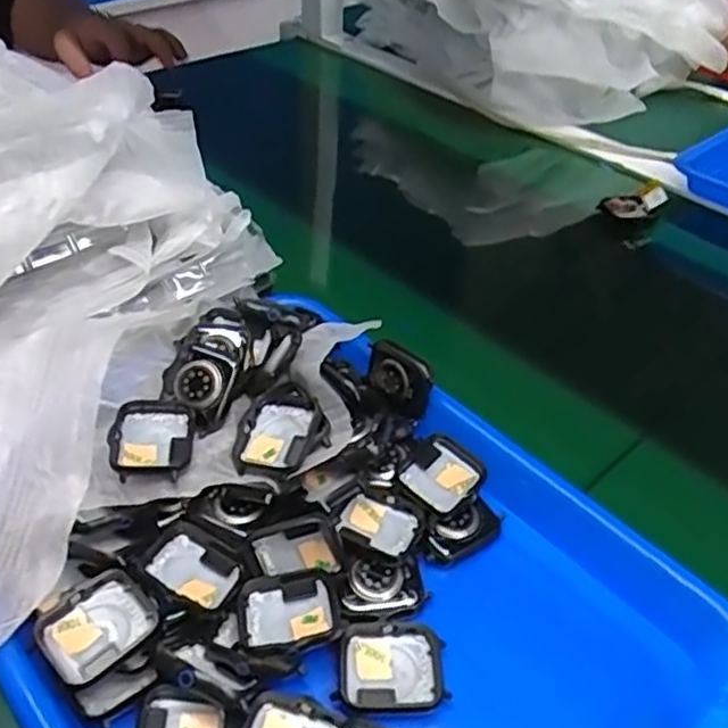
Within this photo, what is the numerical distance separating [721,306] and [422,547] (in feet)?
2.656

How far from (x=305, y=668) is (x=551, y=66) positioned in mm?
608

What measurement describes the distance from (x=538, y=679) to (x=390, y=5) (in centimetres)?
71.9

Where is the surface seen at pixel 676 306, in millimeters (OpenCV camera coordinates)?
(445, -82, 1043)

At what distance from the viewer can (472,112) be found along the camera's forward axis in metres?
0.776

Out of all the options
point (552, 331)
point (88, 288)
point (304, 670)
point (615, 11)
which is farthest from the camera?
point (552, 331)

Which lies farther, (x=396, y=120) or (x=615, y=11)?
(x=396, y=120)

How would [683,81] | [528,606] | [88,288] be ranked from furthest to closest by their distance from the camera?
[683,81] → [88,288] → [528,606]

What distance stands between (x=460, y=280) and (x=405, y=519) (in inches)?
29.16

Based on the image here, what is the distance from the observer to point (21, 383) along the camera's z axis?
0.356m

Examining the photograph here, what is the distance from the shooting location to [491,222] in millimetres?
841

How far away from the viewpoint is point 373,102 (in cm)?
92.7

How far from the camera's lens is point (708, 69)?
82.5 centimetres

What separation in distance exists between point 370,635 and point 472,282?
78.5 cm

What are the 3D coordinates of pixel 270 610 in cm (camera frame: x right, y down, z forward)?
(-4.2, 11.0, 33.1)

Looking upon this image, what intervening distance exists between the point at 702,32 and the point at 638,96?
0.281ft

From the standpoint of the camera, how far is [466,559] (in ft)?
1.196

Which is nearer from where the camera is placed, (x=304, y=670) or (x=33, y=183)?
(x=304, y=670)

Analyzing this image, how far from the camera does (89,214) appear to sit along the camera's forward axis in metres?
0.380

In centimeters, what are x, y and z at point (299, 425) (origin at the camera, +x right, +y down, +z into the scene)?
(-3.3, 3.2, 37.6)

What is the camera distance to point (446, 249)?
1048 millimetres

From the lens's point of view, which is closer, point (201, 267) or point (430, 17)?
point (201, 267)

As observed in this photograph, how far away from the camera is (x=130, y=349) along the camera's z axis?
0.410 m
